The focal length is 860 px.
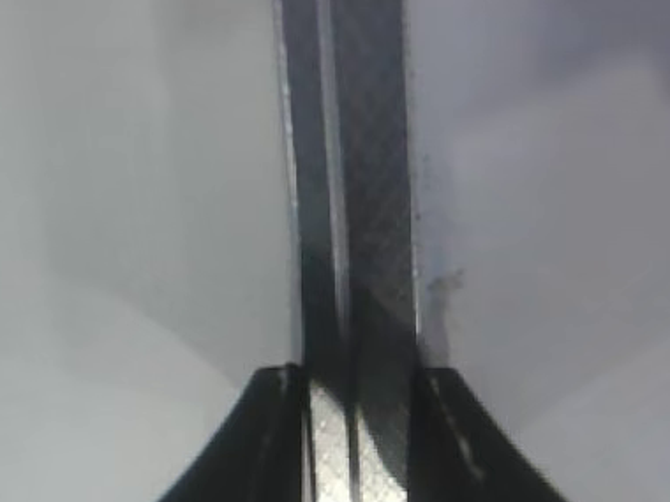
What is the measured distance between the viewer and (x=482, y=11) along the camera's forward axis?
0.120 metres

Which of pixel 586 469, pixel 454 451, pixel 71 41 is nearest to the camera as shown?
pixel 454 451

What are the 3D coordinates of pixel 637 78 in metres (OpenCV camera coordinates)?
(0.044, -0.025, 0.124)

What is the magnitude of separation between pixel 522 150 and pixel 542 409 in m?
0.041

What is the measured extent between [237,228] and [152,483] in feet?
0.139

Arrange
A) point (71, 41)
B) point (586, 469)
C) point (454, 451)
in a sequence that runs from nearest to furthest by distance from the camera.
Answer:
point (454, 451) → point (71, 41) → point (586, 469)

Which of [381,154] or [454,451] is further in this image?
[381,154]

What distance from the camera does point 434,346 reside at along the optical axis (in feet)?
0.438

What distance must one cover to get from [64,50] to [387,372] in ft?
0.214

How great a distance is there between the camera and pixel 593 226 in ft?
0.425

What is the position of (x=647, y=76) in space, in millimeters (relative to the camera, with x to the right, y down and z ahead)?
(45, -25, 124)

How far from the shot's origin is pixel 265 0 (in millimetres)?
119

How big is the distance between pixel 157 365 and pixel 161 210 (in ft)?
0.078

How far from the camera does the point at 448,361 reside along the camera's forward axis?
0.439 ft

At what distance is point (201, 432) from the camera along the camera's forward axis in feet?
0.440

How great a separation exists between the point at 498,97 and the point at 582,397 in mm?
49

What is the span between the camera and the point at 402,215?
0.126 m

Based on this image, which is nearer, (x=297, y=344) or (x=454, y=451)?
(x=454, y=451)

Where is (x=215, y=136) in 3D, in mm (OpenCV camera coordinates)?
(-17, -16, 122)

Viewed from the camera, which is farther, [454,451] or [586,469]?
[586,469]

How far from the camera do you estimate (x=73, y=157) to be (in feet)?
0.398

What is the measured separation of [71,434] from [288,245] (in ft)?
0.142

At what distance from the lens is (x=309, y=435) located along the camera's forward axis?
13.4cm
